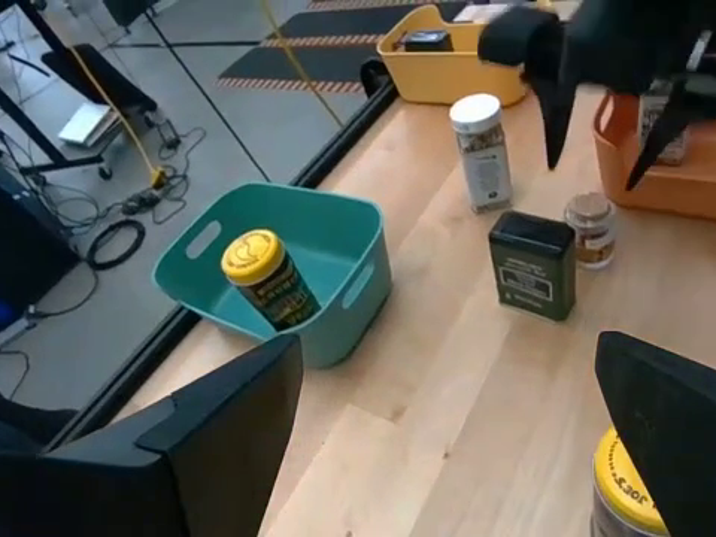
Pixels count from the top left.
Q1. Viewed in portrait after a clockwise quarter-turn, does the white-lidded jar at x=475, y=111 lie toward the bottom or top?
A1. Bottom

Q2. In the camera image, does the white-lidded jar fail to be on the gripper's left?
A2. Yes

